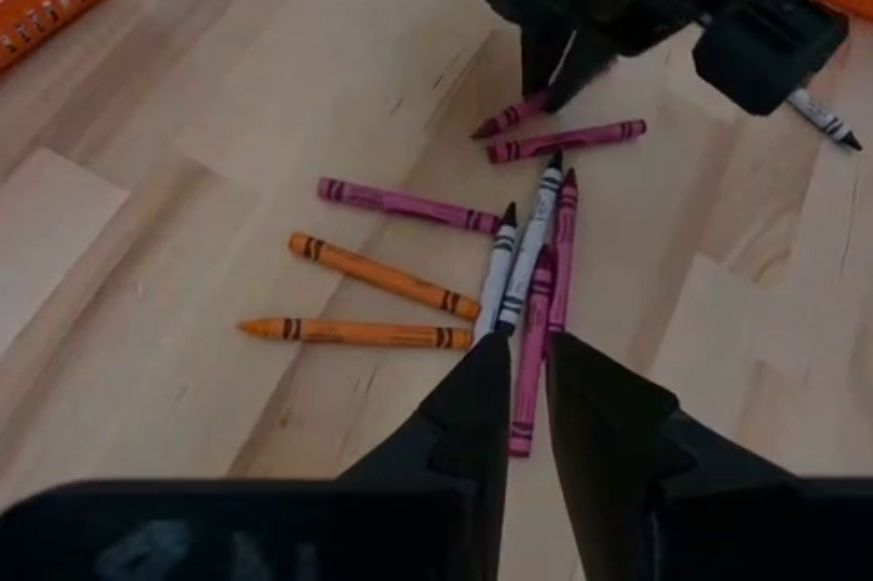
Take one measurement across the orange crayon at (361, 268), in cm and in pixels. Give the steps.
Real size: about 8.3 cm
Endpoints: (290, 241), (478, 313)
Apparent size = sqrt((478 - 290)^2 + (313 - 241)^2) = 201 px
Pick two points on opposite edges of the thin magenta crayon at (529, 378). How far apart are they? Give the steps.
Real size: about 9.1 cm
Endpoints: (519, 457), (547, 247)
Apparent size = sqrt((547 - 519)^2 + (457 - 247)^2) = 212 px
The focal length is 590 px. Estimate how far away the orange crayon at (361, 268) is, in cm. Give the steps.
Distance = focal length * real size / apparent size = 590 * 8.3 / 201 = 24.4 cm
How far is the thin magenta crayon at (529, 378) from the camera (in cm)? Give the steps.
Distance = focal length * real size / apparent size = 590 * 9.1 / 212 = 25.3 cm
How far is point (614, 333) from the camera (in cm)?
26.4
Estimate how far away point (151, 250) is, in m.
0.235
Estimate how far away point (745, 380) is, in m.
0.270
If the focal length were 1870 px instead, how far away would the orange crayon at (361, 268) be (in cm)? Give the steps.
Distance = focal length * real size / apparent size = 1870 * 8.3 / 201 = 77.2 cm
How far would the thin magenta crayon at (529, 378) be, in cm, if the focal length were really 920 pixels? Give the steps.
Distance = focal length * real size / apparent size = 920 * 9.1 / 212 = 39.5 cm
